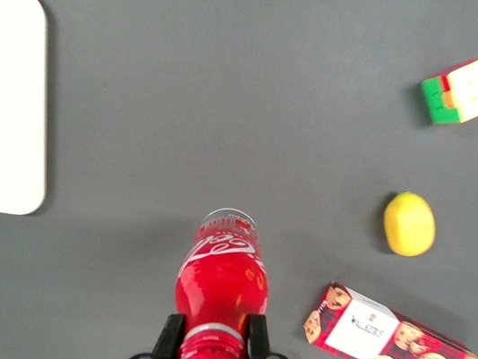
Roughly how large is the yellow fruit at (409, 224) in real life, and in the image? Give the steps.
Real size ≈ 8.0 cm
Opposite edges: (409, 192), (409, 255)
Size in pixels = 255 − 192 = 63 px
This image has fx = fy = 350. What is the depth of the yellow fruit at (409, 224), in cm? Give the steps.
Depth = focal length × real size / size in pixels = 350 × 8.0 / 63 = 44.4 cm
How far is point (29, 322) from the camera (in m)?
0.49
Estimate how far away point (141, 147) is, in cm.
43.4
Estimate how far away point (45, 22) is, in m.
0.40
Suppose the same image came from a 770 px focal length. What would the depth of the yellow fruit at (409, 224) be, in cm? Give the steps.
Depth = focal length × real size / size in pixels = 770 × 8.0 / 63 = 97.8 cm
